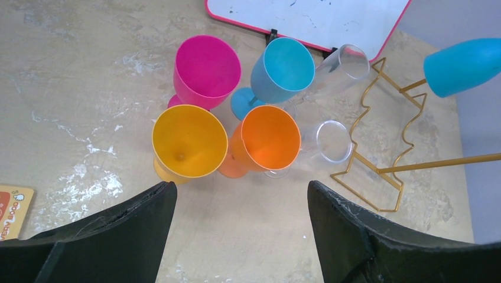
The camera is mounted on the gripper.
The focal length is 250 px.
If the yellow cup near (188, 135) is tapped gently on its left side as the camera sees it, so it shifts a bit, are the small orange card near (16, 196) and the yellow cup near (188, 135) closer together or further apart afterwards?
further apart
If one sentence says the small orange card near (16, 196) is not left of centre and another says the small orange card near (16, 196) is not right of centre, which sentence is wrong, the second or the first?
the first
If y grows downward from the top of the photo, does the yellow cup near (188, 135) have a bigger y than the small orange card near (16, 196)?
no
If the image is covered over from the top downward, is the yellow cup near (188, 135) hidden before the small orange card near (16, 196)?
yes
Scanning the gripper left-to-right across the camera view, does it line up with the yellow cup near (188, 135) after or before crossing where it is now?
before
